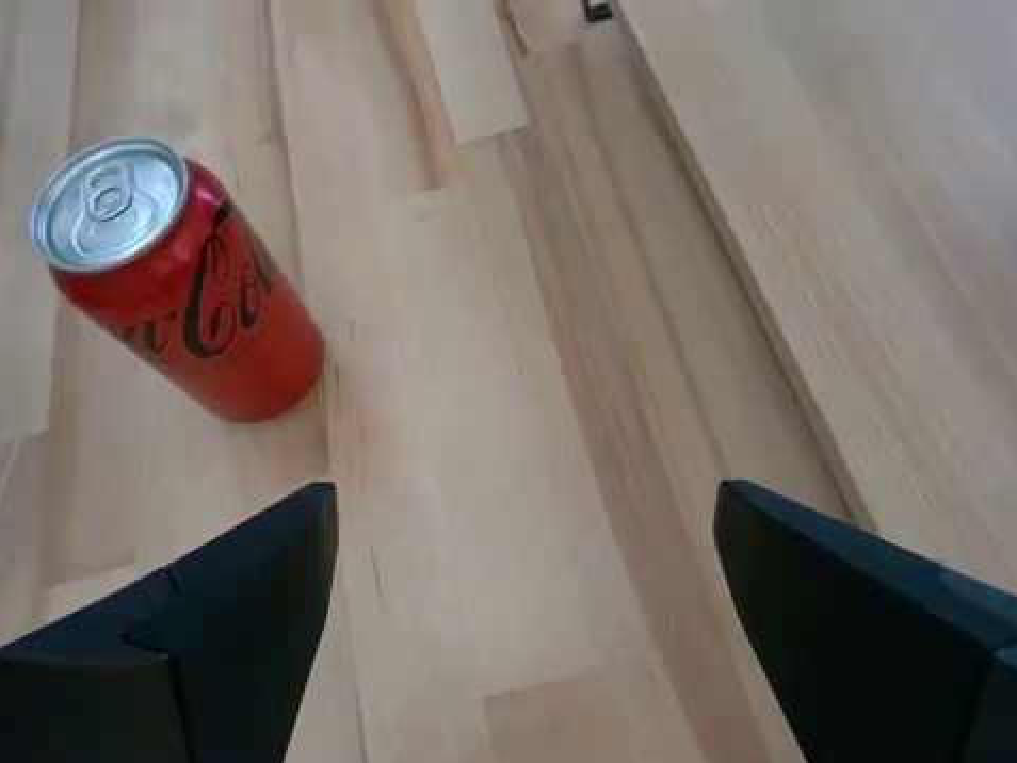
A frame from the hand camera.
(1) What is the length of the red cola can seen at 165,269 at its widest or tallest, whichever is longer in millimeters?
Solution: 127 mm, roughly.
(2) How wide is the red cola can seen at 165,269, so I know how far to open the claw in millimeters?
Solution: I'd put it at 60 mm.
